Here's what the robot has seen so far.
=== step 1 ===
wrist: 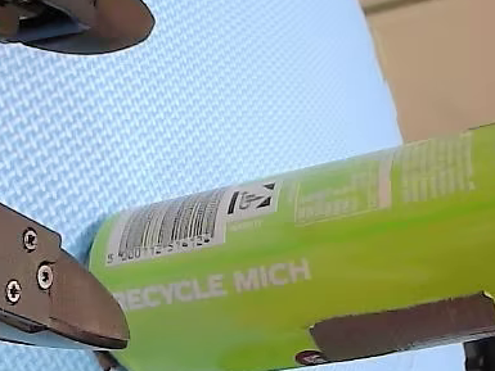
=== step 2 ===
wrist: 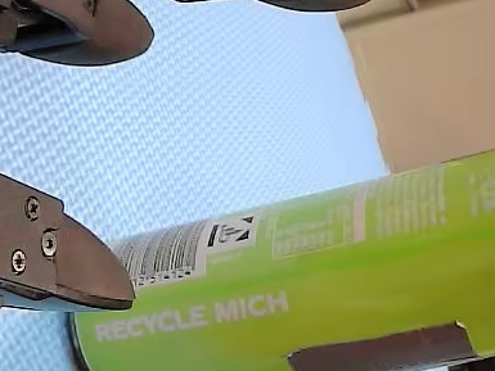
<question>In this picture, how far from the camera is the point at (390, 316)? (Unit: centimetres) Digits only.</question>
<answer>21.9</answer>
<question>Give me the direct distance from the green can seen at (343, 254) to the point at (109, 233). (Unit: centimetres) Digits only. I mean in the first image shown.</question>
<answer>7.3</answer>
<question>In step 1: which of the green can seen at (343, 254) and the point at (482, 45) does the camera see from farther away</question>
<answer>point at (482, 45)</answer>
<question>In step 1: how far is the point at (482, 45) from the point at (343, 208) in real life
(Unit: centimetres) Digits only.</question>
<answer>227.0</answer>
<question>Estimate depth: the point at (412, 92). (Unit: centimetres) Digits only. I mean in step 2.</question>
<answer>244.9</answer>
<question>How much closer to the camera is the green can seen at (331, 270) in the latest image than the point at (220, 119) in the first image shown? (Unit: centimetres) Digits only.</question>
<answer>14.2</answer>
